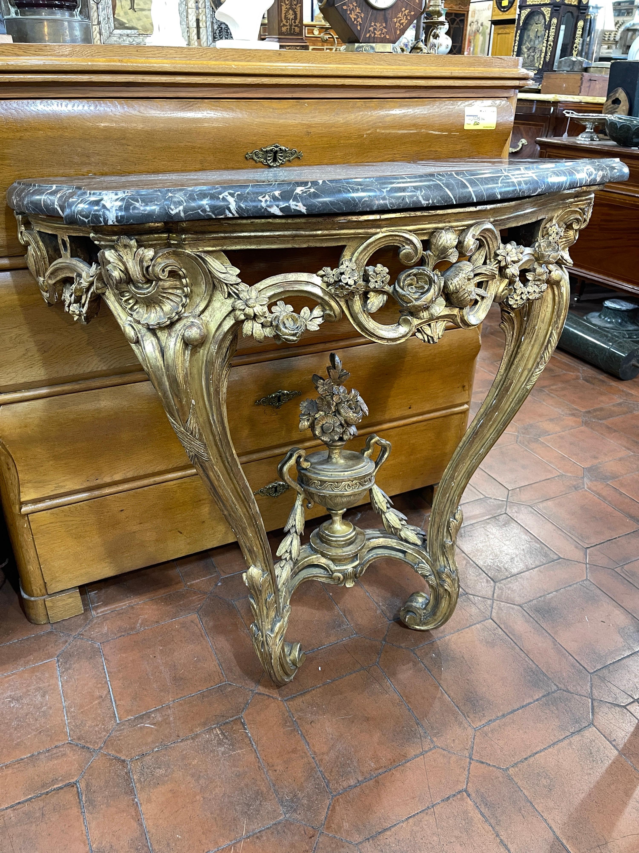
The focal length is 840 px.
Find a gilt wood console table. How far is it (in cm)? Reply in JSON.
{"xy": [212, 308], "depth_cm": 112.1}
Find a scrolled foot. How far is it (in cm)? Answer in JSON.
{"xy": [271, 629], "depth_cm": 144.5}
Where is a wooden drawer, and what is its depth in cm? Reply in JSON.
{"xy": [196, 513], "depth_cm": 169.0}
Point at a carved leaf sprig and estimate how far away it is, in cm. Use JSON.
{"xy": [291, 543], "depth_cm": 156.1}
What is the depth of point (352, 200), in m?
1.060
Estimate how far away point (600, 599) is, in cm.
174.1
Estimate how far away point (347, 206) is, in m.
1.060
